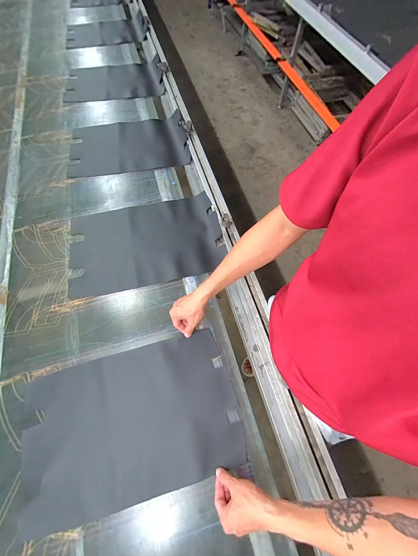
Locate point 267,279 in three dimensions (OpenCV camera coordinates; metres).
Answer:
(0.209, 0.007, 0.803)

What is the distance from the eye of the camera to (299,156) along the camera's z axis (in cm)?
196.1

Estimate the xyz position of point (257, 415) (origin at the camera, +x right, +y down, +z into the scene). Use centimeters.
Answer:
(25.5, 73.2, 119.4)

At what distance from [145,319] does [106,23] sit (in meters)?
1.993

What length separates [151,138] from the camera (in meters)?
0.958

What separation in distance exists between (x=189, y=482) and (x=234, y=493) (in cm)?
11.7

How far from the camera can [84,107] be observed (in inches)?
40.44

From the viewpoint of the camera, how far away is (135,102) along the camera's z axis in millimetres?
1047

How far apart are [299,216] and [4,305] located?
805 mm

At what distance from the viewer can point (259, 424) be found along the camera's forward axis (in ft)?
3.851

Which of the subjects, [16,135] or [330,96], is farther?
[330,96]

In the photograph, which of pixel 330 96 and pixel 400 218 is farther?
pixel 330 96

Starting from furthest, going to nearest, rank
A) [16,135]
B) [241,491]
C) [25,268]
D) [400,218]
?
[16,135] → [25,268] → [241,491] → [400,218]

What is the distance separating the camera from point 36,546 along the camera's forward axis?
0.439m

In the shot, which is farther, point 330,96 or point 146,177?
point 330,96

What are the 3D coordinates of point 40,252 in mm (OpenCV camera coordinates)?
(-541, -83, 718)

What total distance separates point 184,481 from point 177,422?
0.109 m

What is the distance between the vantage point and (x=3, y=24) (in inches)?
54.63

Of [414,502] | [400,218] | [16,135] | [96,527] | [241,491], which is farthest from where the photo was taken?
[16,135]

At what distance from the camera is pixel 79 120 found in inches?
39.79

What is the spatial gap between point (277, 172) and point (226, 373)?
1.845m

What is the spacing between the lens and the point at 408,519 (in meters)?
0.273

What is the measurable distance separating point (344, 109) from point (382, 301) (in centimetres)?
259.3
